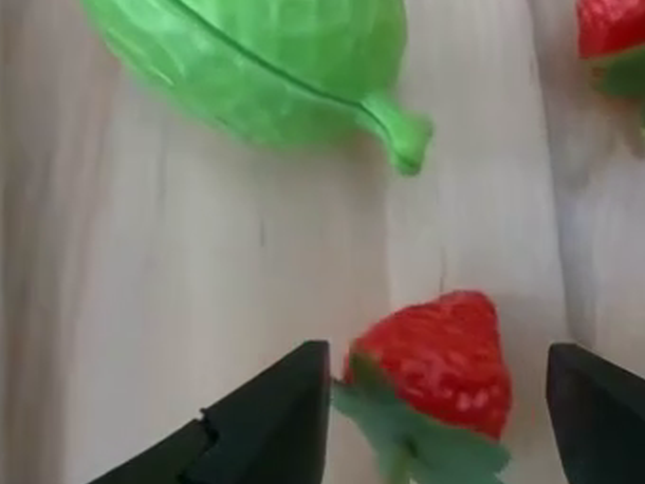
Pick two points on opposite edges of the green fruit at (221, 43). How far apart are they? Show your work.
Real size: about 5.1 cm
Edge pixels: (107, 43), (405, 43)
Size in the image = 405 - 107 = 298 px
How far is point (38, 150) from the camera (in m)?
0.140
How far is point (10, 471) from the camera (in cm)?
13.7
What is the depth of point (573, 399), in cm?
9.4
